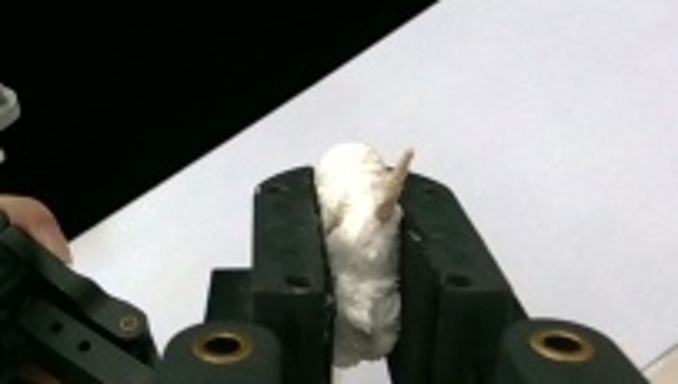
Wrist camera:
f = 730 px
Prompt: How far back from the lens is the top cotton wad at pixel (355, 245)?
(A) 17.1 centimetres
(B) 5.5 centimetres
(C) 9.6 centimetres
Response: (C)

Prompt: What's the depth to the spot at pixel (455, 298)?
(A) 4.9 centimetres
(B) 7.9 centimetres
(C) 3.1 centimetres
Response: (B)

Prompt: distance from camera to the spot at pixel (222, 262)?
(A) 38.0 centimetres
(B) 9.2 centimetres
(C) 18.7 centimetres
(D) 77.3 centimetres
Response: (A)

Prompt: From the viewpoint of this shot, is the spot at pixel (375, 365) under 10 centimetres away?
(A) No
(B) Yes
Response: (A)

Prompt: Find how much deeper the spot at pixel (572, 18) is than the spot at pixel (98, 318) in this image.
(A) 5.5 centimetres
(B) 21.4 centimetres
(C) 10.8 centimetres
Response: (B)

Prompt: What is the distance between the camera and the spot at pixel (188, 181)?
(A) 102.7 centimetres
(B) 47.6 centimetres
Response: (B)

Prompt: How far is the top cotton wad at pixel (355, 245) to the spot at pixel (455, 298)?
(A) 2.1 centimetres
(B) 4.3 centimetres
(C) 9.0 centimetres
(D) 18.8 centimetres
Response: (A)

Prompt: What's the range from the camera to the spot at pixel (298, 362)?
(A) 7.8 centimetres
(B) 14.5 centimetres
Response: (A)

